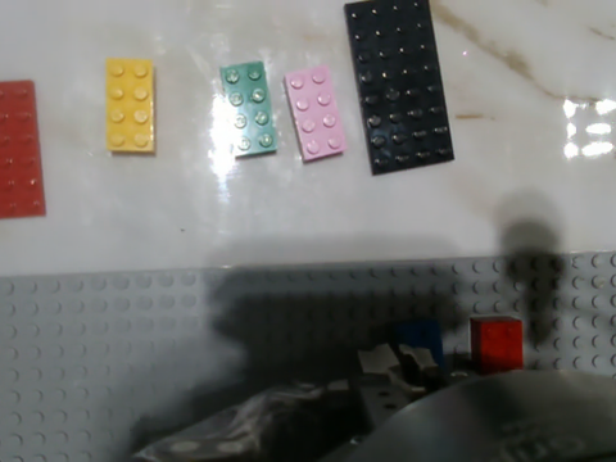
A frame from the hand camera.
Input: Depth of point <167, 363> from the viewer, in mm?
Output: roughly 215 mm
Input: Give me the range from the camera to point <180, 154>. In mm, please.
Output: roughly 214 mm
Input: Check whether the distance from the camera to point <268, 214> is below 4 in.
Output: no
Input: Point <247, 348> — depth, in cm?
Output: roughly 21.8 cm
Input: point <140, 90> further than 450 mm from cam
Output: no
